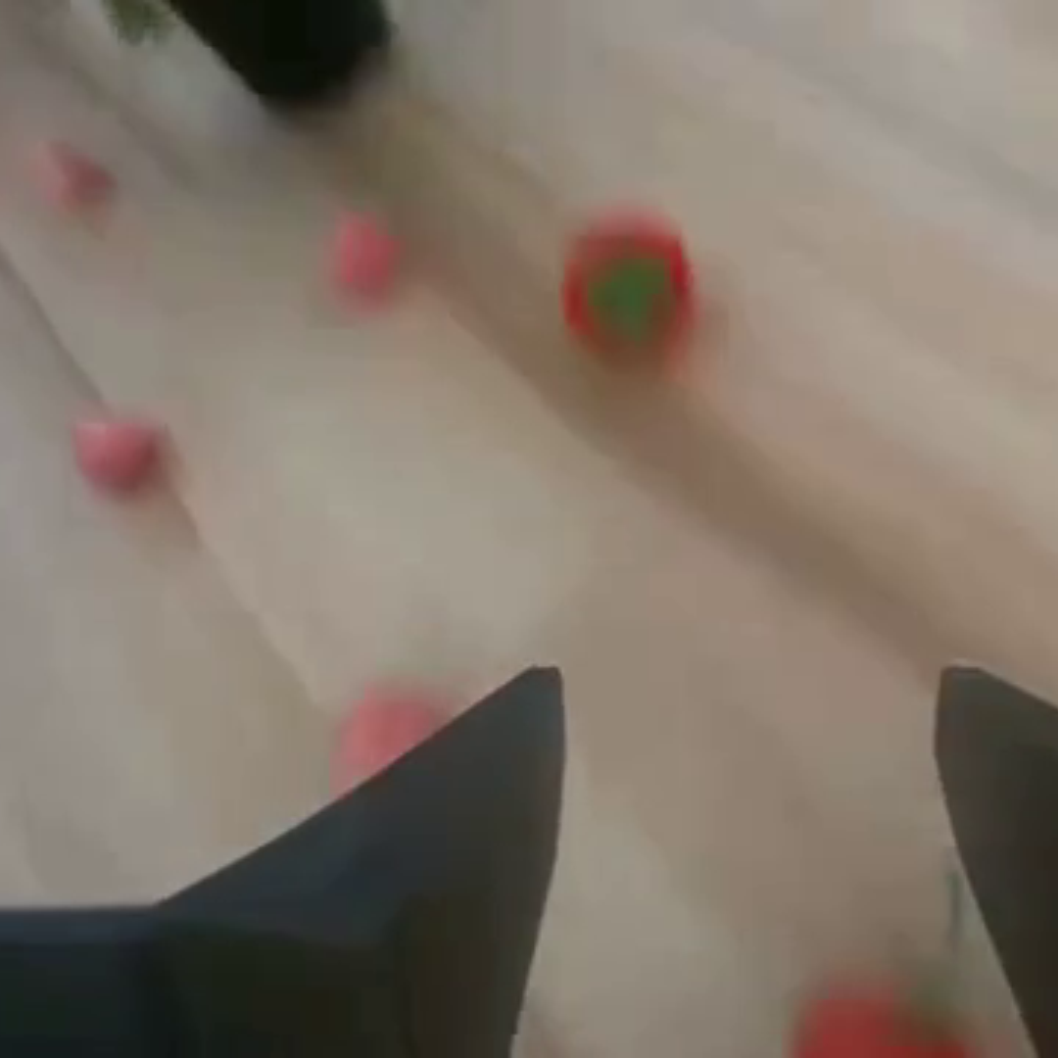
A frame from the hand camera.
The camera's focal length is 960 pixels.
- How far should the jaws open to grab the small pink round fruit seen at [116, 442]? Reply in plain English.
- From the image, the width of the small pink round fruit seen at [116, 442] is estimated at 0.027 meters.
